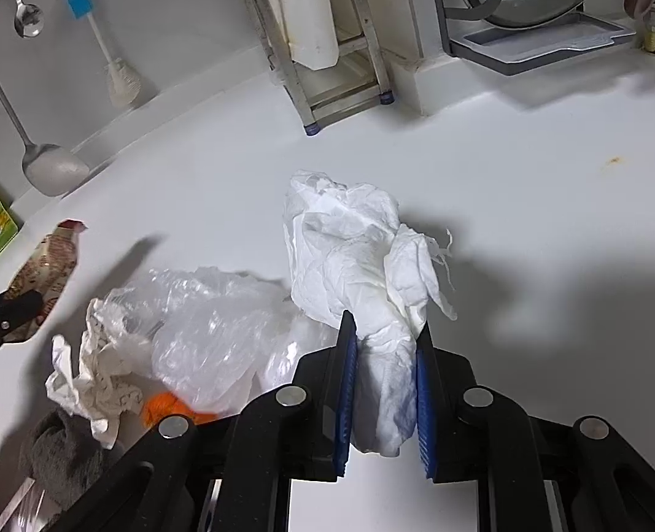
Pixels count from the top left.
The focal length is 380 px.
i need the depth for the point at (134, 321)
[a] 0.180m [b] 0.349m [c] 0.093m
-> [a]
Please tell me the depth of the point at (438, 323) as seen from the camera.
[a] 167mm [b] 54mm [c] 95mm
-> [a]
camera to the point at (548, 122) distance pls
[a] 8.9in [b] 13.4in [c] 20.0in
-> [a]
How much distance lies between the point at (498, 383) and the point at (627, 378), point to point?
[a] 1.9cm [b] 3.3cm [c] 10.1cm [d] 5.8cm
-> [d]
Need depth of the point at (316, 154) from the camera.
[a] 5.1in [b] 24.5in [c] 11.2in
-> [c]
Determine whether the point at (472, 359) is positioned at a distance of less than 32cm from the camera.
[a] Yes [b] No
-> [a]
